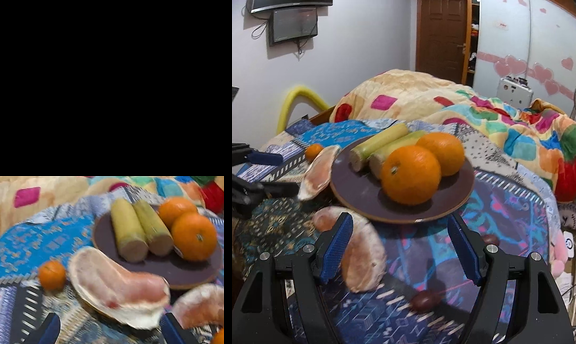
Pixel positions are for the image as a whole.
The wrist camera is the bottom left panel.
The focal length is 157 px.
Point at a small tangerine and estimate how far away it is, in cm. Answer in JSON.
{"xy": [51, 275], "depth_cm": 15.6}
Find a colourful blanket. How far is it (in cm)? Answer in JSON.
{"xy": [84, 176], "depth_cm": 47.7}
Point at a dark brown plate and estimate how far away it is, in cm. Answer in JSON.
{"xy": [191, 272], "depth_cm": 17.5}
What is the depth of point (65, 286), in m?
0.17
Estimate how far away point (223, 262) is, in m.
0.20
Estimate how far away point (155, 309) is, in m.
0.13
